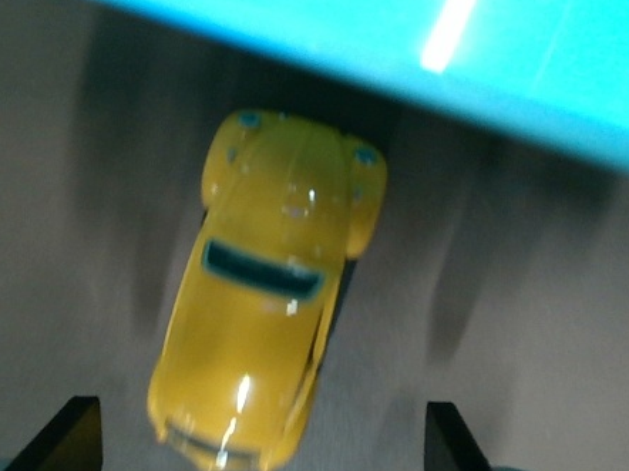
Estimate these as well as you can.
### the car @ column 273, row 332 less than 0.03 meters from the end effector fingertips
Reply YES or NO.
NO

